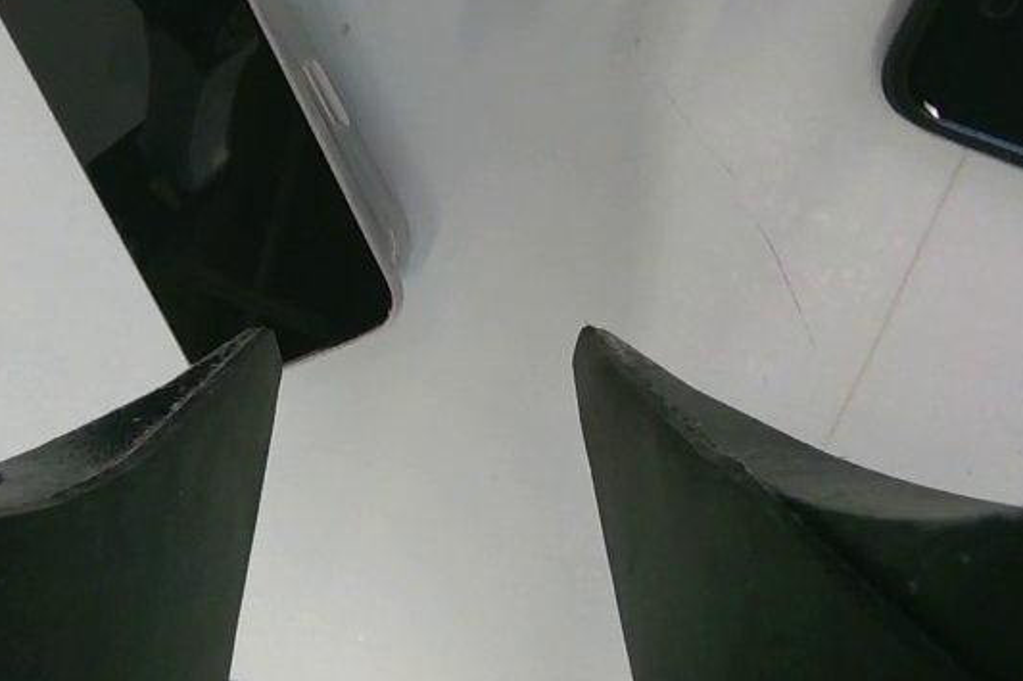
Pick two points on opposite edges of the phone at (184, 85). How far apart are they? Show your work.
Actual size ~ 7.5 cm
Edges: (72, 145), (298, 26)
Size in pixels = sqrt((298 - 72)**2 + (145 - 26)**2) = 255 px
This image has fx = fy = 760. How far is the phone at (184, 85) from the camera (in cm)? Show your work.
Depth = focal length * actual size / size in pixels = 760 * 7.5 / 255 = 22.4 cm
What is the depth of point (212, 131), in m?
0.21
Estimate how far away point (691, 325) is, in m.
0.20
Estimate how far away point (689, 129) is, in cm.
18.9
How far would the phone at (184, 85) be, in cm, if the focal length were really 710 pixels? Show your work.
Depth = focal length * actual size / size in pixels = 710 * 7.5 / 255 = 20.9 cm
